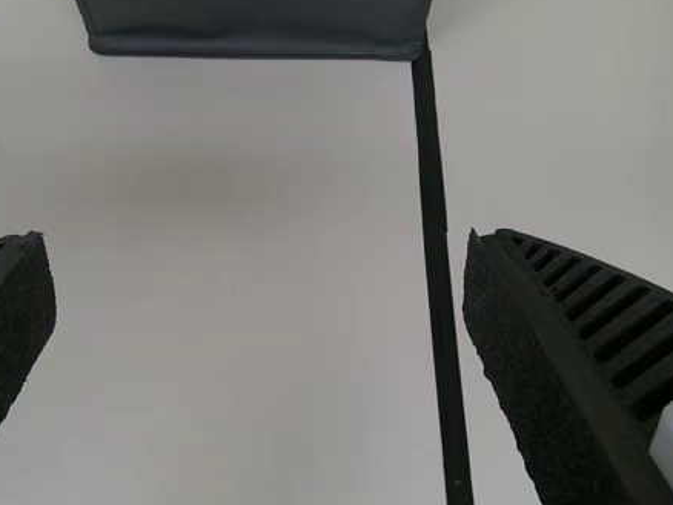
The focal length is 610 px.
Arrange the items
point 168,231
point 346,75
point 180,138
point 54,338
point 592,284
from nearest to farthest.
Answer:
1. point 592,284
2. point 54,338
3. point 168,231
4. point 180,138
5. point 346,75

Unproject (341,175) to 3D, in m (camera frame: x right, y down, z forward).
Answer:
(0.004, -0.063, 0.489)

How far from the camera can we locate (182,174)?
0.480 m

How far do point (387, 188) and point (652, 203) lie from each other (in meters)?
0.214

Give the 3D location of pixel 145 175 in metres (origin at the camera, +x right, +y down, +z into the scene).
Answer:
(-0.155, -0.062, 0.478)

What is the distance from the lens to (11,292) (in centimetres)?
9.6

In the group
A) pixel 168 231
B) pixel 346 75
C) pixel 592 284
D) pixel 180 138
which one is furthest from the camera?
pixel 346 75

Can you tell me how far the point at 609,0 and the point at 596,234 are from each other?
25.1cm

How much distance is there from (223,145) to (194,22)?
0.110 metres

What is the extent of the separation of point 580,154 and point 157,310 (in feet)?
1.194

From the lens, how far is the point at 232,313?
442 millimetres

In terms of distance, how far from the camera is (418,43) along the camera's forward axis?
527 mm

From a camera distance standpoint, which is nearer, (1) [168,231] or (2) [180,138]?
(1) [168,231]

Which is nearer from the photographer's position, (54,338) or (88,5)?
(54,338)

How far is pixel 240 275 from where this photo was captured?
1.486ft

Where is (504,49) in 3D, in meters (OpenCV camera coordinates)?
(0.153, -0.185, 0.546)

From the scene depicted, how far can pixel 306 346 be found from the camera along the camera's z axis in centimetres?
43.8

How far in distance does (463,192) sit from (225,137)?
0.200 m

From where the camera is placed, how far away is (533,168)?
50.2cm

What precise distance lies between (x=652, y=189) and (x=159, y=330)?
1.332 ft

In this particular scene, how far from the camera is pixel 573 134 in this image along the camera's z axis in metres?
0.517

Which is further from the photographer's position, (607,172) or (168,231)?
(607,172)

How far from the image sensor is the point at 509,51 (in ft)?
1.790
